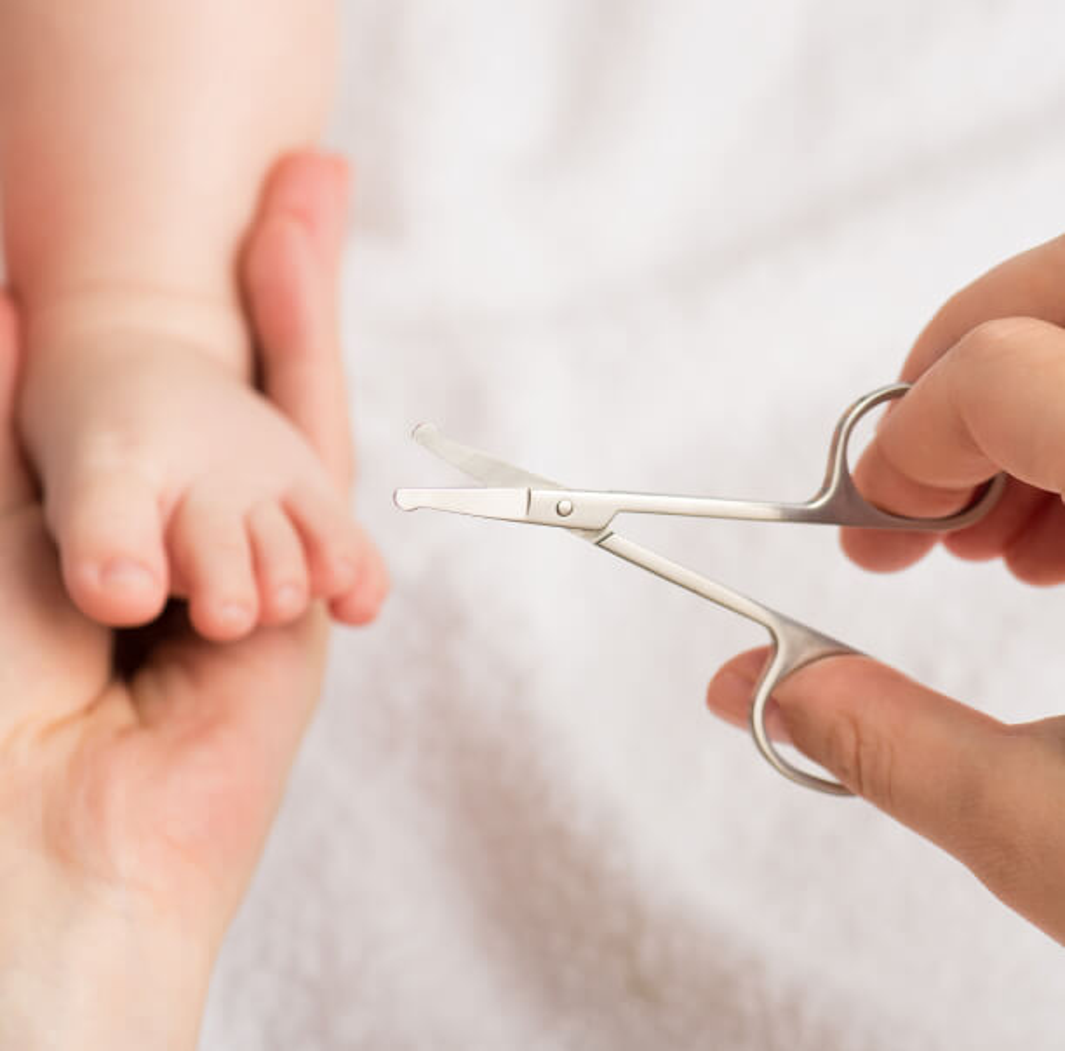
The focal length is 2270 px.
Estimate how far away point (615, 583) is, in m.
0.451
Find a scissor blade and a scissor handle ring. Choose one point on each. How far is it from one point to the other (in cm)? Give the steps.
Scissor blade: at (477, 461), depth ≈ 34.3 cm
Scissor handle ring: at (869, 514), depth ≈ 35.5 cm
Gap in the image plane ≈ 6.2 cm
Depth gap = 35.5 - 34.3 = 1.2 cm
Total distance = √(gap in the image plane² + depth gap²) = √(6.2² + 1.2²) = 6.3 cm
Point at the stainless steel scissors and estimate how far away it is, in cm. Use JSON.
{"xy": [604, 508], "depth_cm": 32.9}
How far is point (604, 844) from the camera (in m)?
0.416
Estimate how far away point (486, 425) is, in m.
0.474
